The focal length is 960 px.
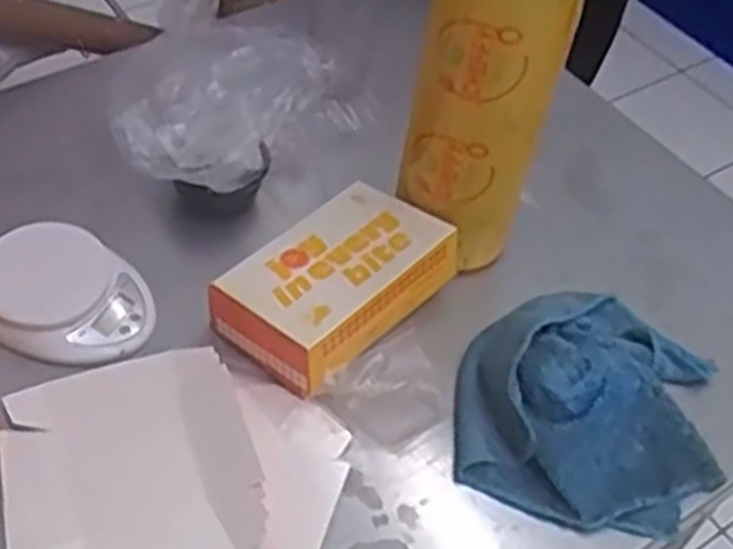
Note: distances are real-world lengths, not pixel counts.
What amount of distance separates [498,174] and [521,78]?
9.9 centimetres

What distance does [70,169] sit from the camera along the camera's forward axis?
0.84 meters

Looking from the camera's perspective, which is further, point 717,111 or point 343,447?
point 717,111

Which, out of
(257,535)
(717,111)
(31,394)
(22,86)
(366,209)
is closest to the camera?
(257,535)

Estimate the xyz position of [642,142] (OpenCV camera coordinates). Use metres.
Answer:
(0.254, -0.123, 0.910)

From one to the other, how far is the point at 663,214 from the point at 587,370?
0.783 ft

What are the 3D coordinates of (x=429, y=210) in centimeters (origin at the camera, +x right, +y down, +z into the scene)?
(5.2, -5.4, 81.5)

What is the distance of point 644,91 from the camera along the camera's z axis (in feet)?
7.81

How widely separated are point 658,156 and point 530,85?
0.825 feet

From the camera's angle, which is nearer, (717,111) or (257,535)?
(257,535)

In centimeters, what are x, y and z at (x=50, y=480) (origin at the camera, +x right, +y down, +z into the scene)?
(-22.6, 14.7, 67.8)

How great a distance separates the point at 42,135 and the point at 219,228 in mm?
193

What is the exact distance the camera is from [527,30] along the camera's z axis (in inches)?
26.35

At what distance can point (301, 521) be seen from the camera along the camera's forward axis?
0.68m

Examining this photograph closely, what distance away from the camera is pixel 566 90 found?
2.965ft

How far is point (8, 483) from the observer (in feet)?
2.20

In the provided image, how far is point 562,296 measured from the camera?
32.75 inches

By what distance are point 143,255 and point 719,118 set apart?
1.80m

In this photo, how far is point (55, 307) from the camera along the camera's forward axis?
0.76 meters

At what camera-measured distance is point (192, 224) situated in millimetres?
874

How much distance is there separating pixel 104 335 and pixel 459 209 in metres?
0.31

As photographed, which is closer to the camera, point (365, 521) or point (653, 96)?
point (365, 521)

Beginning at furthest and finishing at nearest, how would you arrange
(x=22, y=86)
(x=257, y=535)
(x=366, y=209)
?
1. (x=22, y=86)
2. (x=366, y=209)
3. (x=257, y=535)
